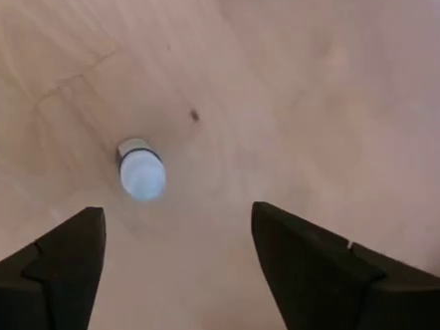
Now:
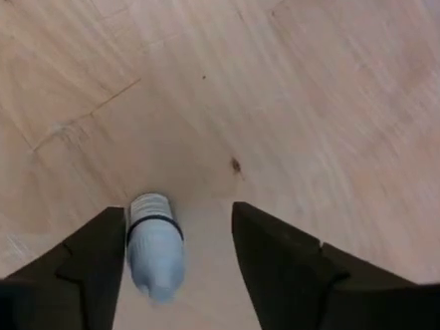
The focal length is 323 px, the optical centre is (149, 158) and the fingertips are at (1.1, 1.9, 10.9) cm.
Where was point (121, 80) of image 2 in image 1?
[106, 48]
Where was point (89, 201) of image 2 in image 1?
[81, 147]
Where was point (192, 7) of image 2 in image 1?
out of view
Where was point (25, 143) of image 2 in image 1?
[27, 98]
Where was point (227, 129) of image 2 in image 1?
[188, 87]
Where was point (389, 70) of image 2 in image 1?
[305, 43]
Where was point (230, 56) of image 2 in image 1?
[189, 32]
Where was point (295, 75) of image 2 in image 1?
[238, 47]
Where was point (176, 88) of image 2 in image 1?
[148, 55]
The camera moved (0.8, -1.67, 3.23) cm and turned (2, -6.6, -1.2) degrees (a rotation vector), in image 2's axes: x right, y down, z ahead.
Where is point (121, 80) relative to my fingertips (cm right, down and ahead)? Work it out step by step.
In image 1: (106, 48)
Lens distortion: small
Without the rotation = (106, 48) rotated by (-2, 6.6, 1.2) degrees = (146, 61)
Disparity in x = 146 − 121 = 25 px
Pixels from centre = 146 − 149 = -3 px
Depth = (focal length × move right − pixels from centre × move ahead) ÷ disparity = (323 × 0.8 − (-3) × 3.23) ÷ 25 = (258.4 − (-9.69)) ÷ 25 = 268.09 ÷ 25 = 10.7 cm
Right of the camera = (x − centre x) × depth ÷ focal length = (121 − 149) × 10.7 ÷ 323 = -0.9 cm
Down from the camera = (y − centre y) × depth ÷ focal length = (80 − 158) × 10.7 ÷ 323 = -2.6 cm
Offset = (right, down, depth) − fingertips = (-0.9, -2.6, 10.7) − (1.1, 1.9, 10.9) = (-2.0, -4.5, -0.2) cm
Between the fingers? no
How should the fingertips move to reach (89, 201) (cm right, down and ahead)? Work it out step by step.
In image 1: (81, 147)
Lens distortion: small
Without the rotation = (81, 147) rotated by (-2, 6.6, 1.2) degrees = (119, 157)
Disparity in y = 157 − 201 = -44 px
Pixels from centre = 157 − 158 = -1 px
Depth = (focal length × move down − pixels from centre × move ahead) ÷ disparity = (323 × (-1.67) − (-1) × 3.23) ÷ (-44) = (-539.41 − (-3.23)) ÷ (-44) = -536.18 ÷ (-44) = 12.2 cm
Right of the camera = (x − centre x) × depth ÷ focal length = (89 − 149) × 12.2 ÷ 323 = -2.3 cm
Down from the camera = (y − centre y) × depth ÷ focal length = (201 − 158) × 12.2 ÷ 323 = 1.6 cm
Offset = (right, down, depth) − fingertips = (-2.3, 1.6, 12.2) − (1.1, 1.9, 10.9) = (-3.4, -0.3, 1.3) cm
Between the fingers? maybe
